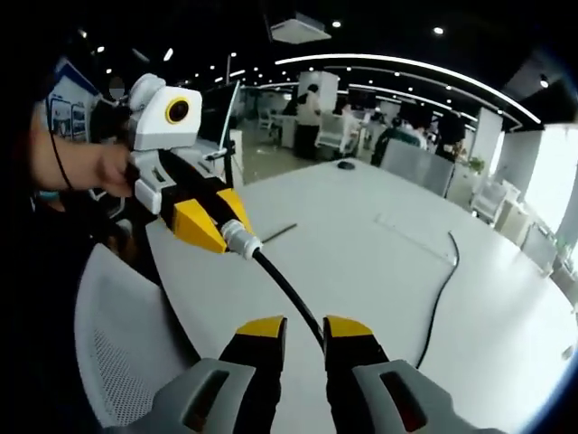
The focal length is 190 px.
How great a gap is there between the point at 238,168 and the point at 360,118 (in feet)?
8.500

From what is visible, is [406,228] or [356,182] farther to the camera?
[356,182]

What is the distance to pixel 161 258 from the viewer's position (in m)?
0.368

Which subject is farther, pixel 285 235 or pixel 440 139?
pixel 440 139

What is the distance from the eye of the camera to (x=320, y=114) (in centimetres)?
285.5

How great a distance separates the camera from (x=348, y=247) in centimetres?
46.3

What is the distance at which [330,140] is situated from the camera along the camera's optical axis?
8.900 ft

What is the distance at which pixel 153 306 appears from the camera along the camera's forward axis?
0.850 ft

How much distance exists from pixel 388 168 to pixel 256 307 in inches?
43.57

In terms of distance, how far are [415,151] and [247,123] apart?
4.726m

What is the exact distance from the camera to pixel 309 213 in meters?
0.574

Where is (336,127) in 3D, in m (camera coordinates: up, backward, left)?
(1.470, -2.606, -0.594)

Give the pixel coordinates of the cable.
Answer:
[290, 289]

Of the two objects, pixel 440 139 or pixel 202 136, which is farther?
pixel 440 139

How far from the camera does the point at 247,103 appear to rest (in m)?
4.446

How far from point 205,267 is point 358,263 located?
34.0 centimetres

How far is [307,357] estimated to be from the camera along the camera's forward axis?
0.242 metres

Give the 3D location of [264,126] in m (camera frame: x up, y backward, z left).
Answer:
(2.491, -4.337, 0.837)
